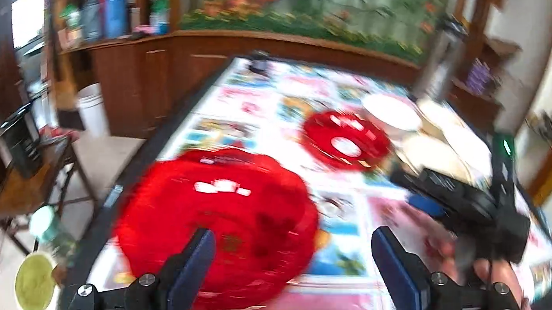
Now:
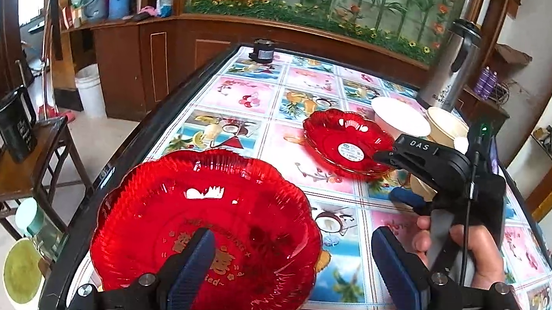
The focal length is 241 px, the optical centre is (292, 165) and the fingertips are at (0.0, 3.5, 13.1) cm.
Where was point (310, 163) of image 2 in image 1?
[309, 158]
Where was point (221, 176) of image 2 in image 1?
[229, 172]
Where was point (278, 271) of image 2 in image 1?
[284, 251]
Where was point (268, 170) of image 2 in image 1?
[272, 166]
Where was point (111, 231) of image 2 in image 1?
[130, 226]
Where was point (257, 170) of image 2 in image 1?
[262, 166]
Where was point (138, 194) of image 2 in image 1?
[154, 192]
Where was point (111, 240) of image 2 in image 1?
[132, 232]
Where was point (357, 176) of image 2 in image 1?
[354, 168]
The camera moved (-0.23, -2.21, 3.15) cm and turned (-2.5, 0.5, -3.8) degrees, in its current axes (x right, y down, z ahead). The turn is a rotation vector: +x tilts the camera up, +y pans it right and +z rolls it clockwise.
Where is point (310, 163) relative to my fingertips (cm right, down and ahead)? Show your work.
Match in image 1: (309, 158)
Lens distortion: small
Corrected for the turn = (309, 158) rotated by (2.5, -0.5, 3.8) degrees = (308, 149)
Shift in y = 149 − 163 = -14 px
Pixels from centre = 149 − 165 = -16 px
Depth = (focal length × move down − pixels from centre × move ahead) / shift = (241 × (-2.21) − (-16) × 3.15) / (-14) = (-532.61 − (-50.4)) / (-14) = -482.21 / (-14) = 34.4 cm
Right of the camera = (x − centre x) × depth / focal length = (310 − 292) × 34.4 / 241 = 2.6 cm
Down from the camera = (y − centre y) × depth / focal length = (163 − 165) × 34.4 / 241 = -0.3 cm
Offset = (right, down, depth) − fingertips = (2.6, -0.3, 34.4) − (0.0, 3.5, 13.1) = (2.6, -3.8, 21.3) cm
Would closing now pinch that exact spot? no
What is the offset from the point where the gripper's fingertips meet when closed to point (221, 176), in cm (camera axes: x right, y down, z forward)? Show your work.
Match in image 1: (229, 172)
Lens distortion: small
Corrected for the turn = (229, 172) rotated by (2.5, -0.5, 3.8) degrees = (227, 157)
Shift in y = 157 − 176 = -19 px
Pixels from centre = 157 − 165 = -8 px
Depth = (focal length × move down − pixels from centre × move ahead) / shift = (241 × (-2.21) − (-8) × 3.15) / (-19) = (-532.61 − (-25.2)) / (-19) = -507.41 / (-19) = 26.7 cm
Right of the camera ≈ -8.1 cm
Down from the camera ≈ 1.3 cm
Offset = (right, down, depth) − fingertips = (-8.1, 1.3, 26.7) − (0.0, 3.5, 13.1) = (-8.1, -2.2, 13.6) cm
Would closing now pinch that exact spot? no
